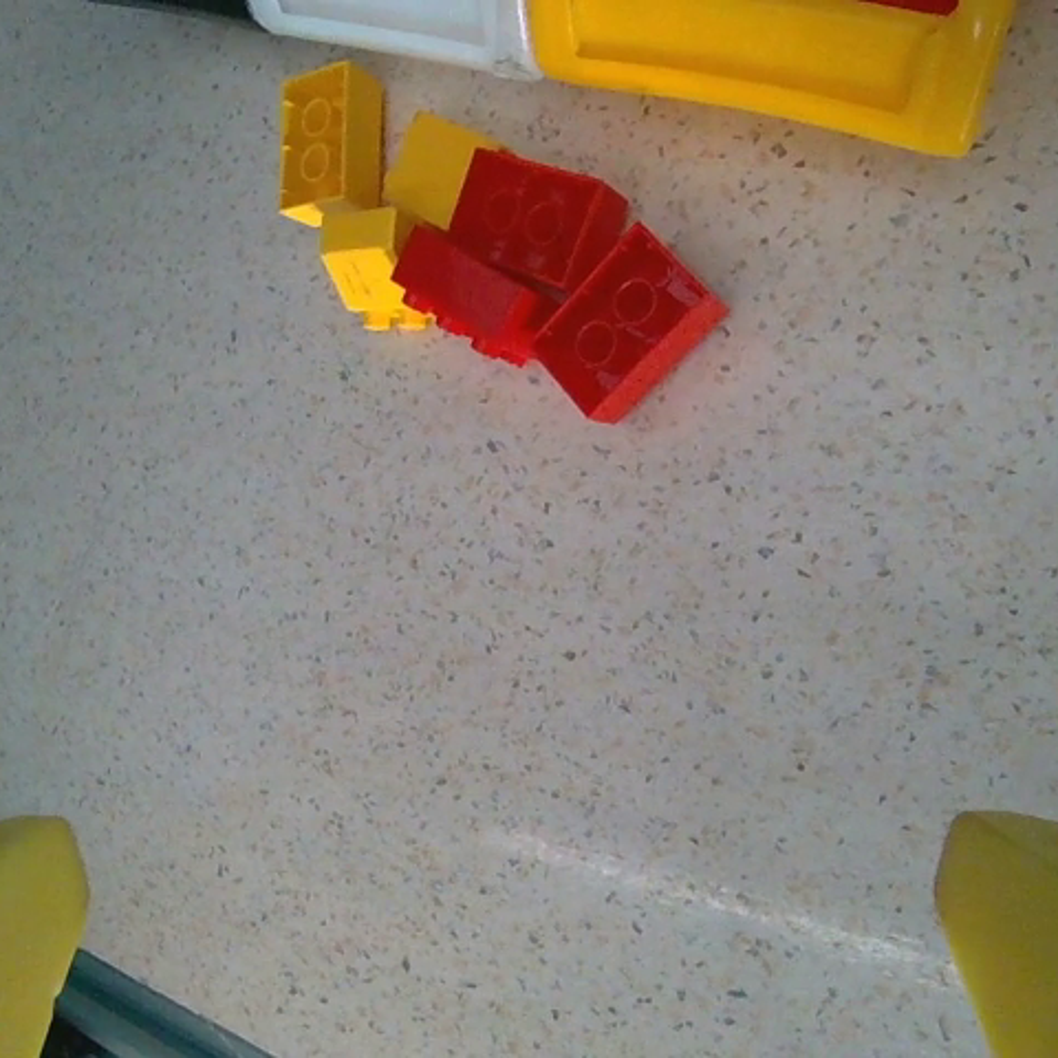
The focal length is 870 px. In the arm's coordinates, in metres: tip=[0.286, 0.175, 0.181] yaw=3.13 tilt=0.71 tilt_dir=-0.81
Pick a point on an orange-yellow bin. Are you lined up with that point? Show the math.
Orange-yellow bin: pixel (776, 54)
Going straight down, the gripper lands at: (823, 673)
Gap right in the image ≈ 0.001 m
Gap up in the image ≈ 0.153 m
Image right, in the arm's axes = (cos(yaw), sin(yaw)) = (cos(3.13), sin(3.13)) = (-1.000, 0.012)
Image up, in the arm's axes = (-sin(yaw), cos(yaw)) = (-0.012, -1.000)
Move = gap right × image right + gap up × image up = 0.001 × (-1.000, 0.012) + 0.153 × (-0.012, -1.000) = (-0.003, -0.153) m
New position = tip + move = (0.286, 0.175) + (-0.003, -0.153) = (0.283, 0.022) m
Length of the move = √((-0.003)² + (-0.153)²) = 0.153 m
Lined up (within 0.02 m)? 0.153 ≥ 0.02, so no
